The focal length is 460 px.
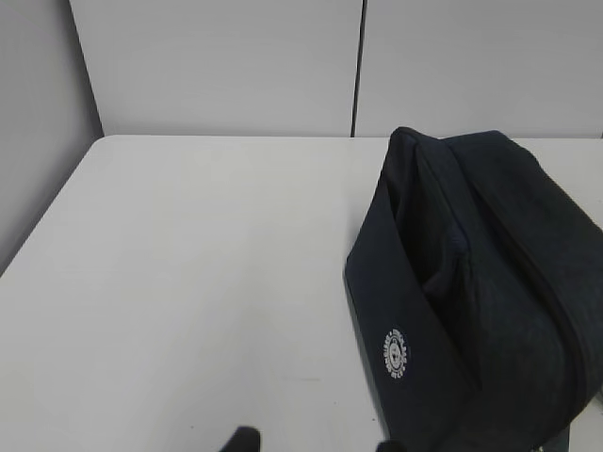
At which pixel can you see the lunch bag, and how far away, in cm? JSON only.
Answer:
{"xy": [480, 293], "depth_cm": 26.8}

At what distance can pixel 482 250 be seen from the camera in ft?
0.936

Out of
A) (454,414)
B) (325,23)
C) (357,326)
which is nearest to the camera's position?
(454,414)

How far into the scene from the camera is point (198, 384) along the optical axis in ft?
1.222

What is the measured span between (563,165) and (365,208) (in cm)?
29.4

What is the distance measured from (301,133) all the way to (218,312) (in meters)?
0.328

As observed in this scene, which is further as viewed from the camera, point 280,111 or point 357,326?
point 280,111

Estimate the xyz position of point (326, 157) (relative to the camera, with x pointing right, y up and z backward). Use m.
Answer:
(0.033, 0.071, -0.612)

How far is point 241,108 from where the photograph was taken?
64.6 centimetres

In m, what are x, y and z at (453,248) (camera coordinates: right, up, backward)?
(0.095, -0.023, -0.292)

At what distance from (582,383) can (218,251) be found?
33.3 cm

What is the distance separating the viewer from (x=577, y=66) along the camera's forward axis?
60.9 cm

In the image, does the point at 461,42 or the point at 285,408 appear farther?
the point at 461,42

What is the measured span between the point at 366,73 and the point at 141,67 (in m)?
0.294

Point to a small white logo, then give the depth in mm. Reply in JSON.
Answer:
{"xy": [398, 353], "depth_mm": 338}

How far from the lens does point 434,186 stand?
32.8cm

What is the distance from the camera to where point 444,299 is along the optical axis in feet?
0.969

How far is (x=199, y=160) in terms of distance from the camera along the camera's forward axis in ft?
1.975

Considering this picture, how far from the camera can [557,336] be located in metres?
0.256
